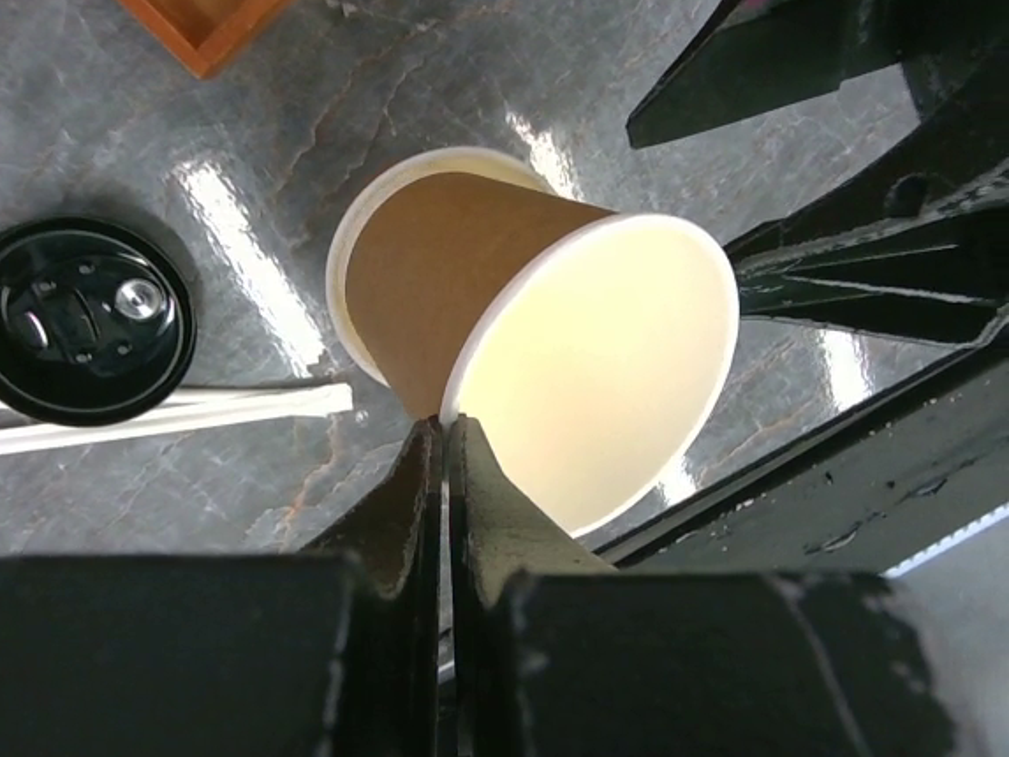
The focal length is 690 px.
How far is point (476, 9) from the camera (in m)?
0.290
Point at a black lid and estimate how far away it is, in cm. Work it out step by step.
Location: (71, 308)
Endpoints: (73, 217), (73, 425)
Size in pixels = 425 - 217 = 208 px
Physical size ≈ 8.7 cm
Depth = focal length · physical size / size in pixels = 690 · 8.7 / 208 = 28.9 cm
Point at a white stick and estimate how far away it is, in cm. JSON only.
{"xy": [326, 400], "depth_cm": 32.9}
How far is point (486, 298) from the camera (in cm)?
14.0
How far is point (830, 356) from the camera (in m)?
0.398
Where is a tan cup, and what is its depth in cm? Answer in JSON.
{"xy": [560, 321], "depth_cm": 20.8}
